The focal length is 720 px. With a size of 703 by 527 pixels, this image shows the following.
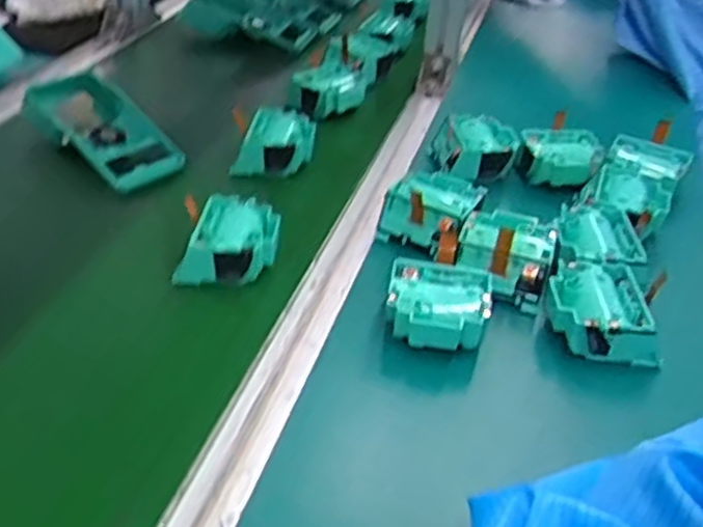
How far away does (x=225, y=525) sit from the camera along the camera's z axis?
40.8cm

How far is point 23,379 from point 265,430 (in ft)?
1.437

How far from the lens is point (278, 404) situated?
1.589 feet

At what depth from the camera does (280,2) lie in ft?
3.445

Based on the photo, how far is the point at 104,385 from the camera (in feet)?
2.634

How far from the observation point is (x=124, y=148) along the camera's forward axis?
0.708 meters

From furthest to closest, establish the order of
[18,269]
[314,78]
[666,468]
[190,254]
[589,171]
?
[314,78] > [18,269] > [589,171] > [190,254] > [666,468]

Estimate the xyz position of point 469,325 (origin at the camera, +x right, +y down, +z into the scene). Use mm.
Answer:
(83, 43, 502)

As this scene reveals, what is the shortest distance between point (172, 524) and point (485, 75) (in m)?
0.766

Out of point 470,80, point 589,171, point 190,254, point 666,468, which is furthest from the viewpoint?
point 470,80

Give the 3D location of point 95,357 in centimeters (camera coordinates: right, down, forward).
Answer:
(-28.4, 10.4, 79.5)

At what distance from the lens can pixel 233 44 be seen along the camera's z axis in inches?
40.03

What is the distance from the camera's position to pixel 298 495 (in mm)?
713

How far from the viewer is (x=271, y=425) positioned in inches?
18.44

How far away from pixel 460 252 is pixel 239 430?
0.760ft

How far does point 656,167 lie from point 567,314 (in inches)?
10.14

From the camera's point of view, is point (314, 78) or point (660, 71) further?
point (660, 71)

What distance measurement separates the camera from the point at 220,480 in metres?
0.430

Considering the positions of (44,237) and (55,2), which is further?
(55,2)

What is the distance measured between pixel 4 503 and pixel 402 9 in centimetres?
85.7

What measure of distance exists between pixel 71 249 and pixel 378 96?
1.421 feet

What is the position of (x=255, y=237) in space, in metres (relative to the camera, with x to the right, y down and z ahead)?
(-0.077, -0.021, 0.575)

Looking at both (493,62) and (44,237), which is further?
(493,62)
